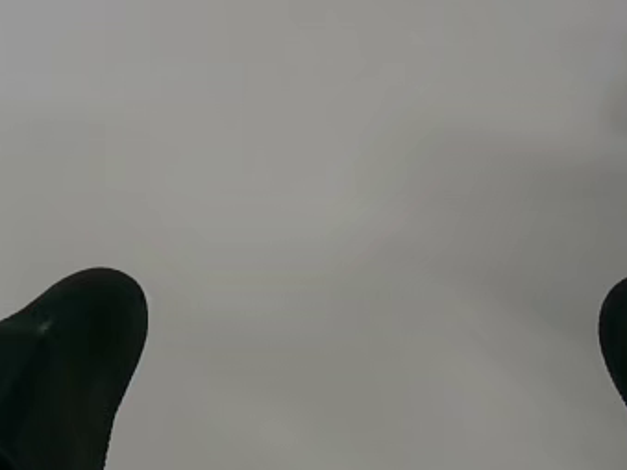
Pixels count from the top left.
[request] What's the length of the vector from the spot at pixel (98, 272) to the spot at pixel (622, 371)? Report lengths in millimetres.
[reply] ~73 millimetres
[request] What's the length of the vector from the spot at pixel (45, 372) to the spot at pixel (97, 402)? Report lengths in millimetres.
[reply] ~14 millimetres
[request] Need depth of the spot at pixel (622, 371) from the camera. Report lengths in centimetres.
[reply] ~9.8 centimetres
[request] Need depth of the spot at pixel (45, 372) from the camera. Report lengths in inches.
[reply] ~2.9 inches
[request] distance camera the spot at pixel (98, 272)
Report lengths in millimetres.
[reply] ~102 millimetres
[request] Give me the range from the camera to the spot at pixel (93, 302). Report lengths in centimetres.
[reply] ~9.1 centimetres
